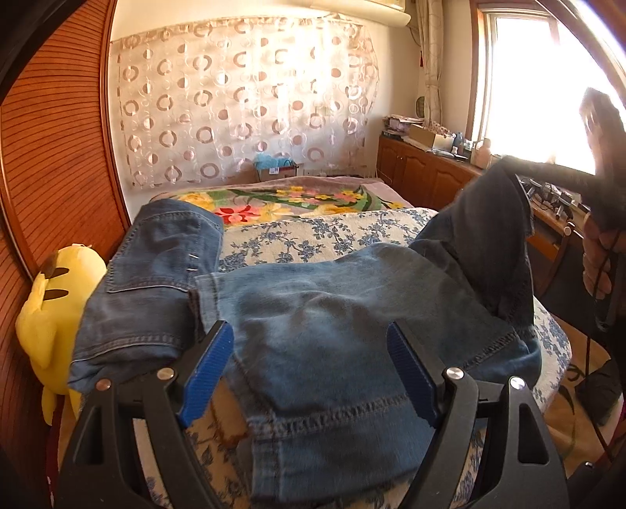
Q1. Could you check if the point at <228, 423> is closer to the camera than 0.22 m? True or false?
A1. True

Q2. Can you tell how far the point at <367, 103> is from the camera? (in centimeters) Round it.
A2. Around 181 cm

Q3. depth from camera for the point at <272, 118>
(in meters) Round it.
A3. Around 1.73 m

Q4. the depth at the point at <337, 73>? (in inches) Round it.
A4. Around 62 in

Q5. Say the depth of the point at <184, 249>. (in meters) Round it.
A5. Around 0.27 m

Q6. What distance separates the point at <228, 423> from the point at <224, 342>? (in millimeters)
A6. Around 113 mm

